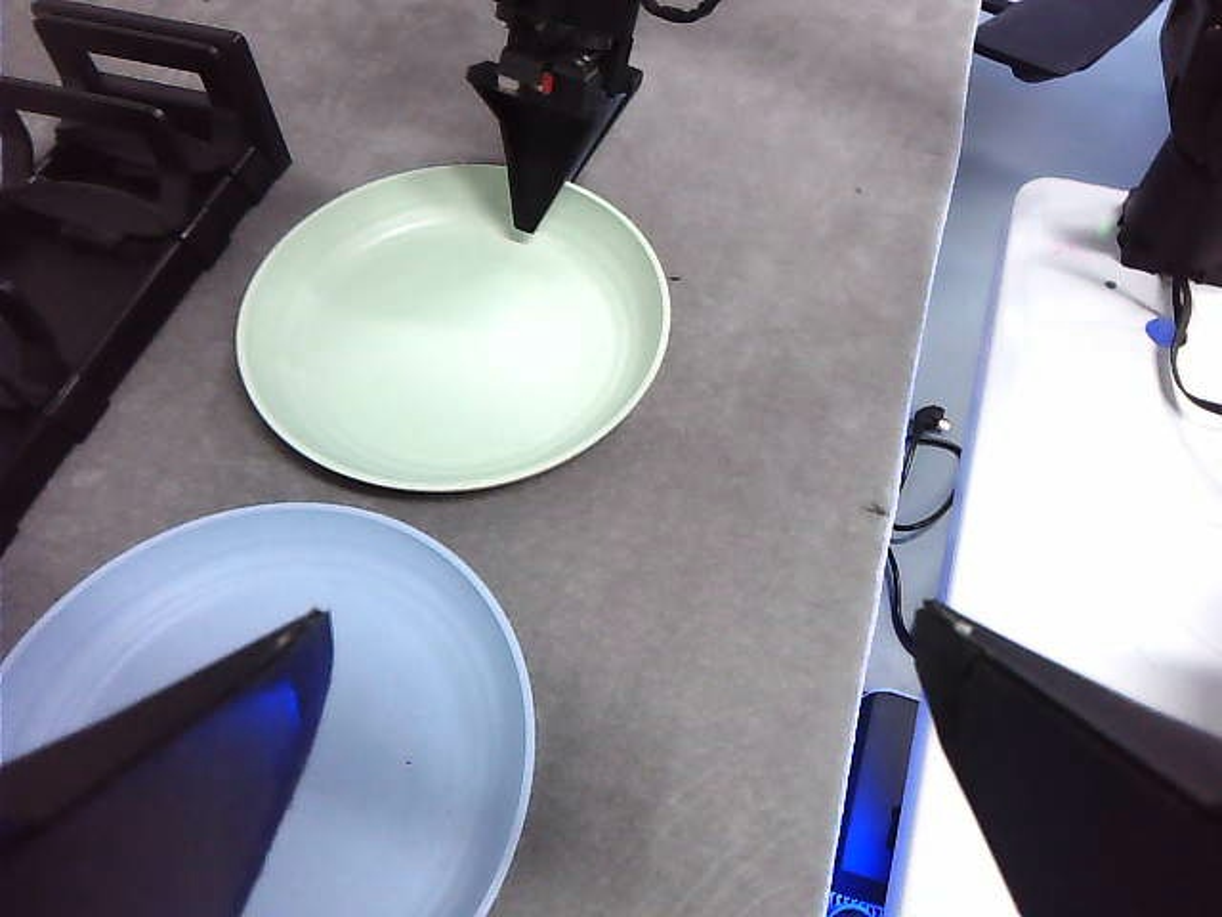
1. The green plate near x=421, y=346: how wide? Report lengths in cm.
20.0 centimeters
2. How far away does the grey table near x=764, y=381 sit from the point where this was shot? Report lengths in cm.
41.7 centimeters
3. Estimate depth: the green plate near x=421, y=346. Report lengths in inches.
16.6 inches
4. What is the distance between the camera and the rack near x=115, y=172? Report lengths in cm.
46.0 centimeters
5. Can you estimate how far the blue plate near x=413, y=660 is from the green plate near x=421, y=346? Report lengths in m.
0.159 meters
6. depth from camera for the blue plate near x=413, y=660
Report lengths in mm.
336 millimeters
